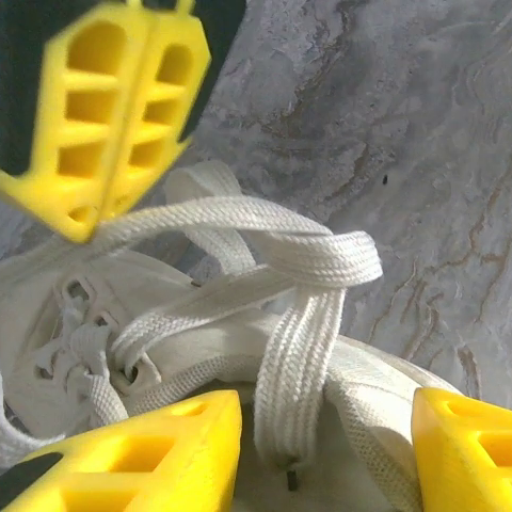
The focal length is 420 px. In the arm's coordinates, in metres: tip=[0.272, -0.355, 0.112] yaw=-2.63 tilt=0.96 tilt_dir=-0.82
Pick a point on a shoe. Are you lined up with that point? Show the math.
Shoe: pixel (400, 384)
Going straight down, the gripper lands at: (335, 417)
Error right in the image ≈ 0.013 m
Error up in the image ≈ 0.010 m
Image right, in the arm's axes = (cos(yaw), sin(yaw)) = (cos(-2.63), sin(-2.63)) = (-0.872, -0.490)
Image up, in the arm's axes = (-sin(yaw), cos(yaw)) = (0.490, -0.872)
Move = error right · image right + error up · image up = 0.013 · (-0.872, -0.490) + 0.010 · (0.490, -0.872) = (-0.006, -0.015) m
Goal = tip + move = (0.272, -0.355) + (-0.006, -0.015) = (0.266, -0.370) m
Length of the move = √((-0.006)² + (-0.015)²) = 0.016 m
Lined up (within 0.02 m)? 0.016 < 0.02, so yes
